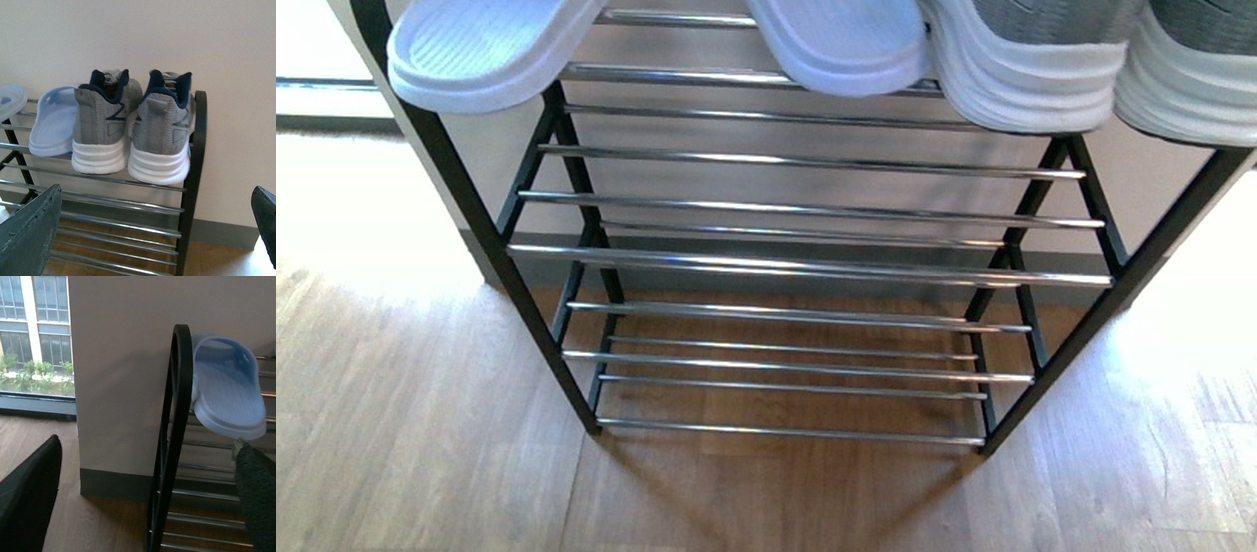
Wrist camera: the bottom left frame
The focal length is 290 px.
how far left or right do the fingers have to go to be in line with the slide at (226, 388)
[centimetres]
right 12.9 centimetres
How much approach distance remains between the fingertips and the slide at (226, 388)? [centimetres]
~23.2 centimetres
